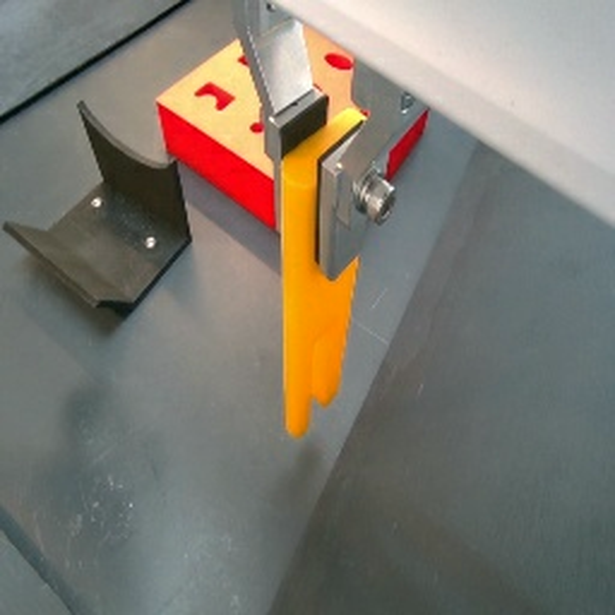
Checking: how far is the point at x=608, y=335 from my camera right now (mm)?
192
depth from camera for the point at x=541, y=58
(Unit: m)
0.062
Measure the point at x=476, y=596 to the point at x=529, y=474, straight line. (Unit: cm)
5.0
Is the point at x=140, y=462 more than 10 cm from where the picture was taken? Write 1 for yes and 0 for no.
1
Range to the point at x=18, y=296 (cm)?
33.7
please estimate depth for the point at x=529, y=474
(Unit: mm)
175
